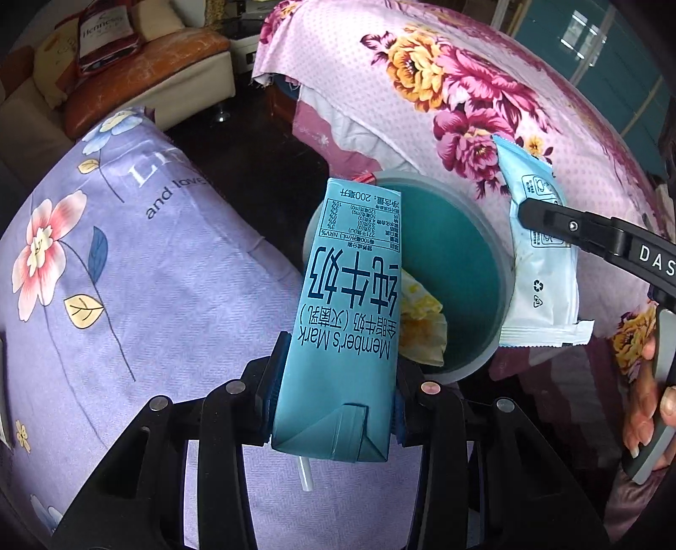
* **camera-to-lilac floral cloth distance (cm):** 15.7
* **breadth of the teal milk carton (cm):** 3.7
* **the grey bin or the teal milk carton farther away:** grey bin
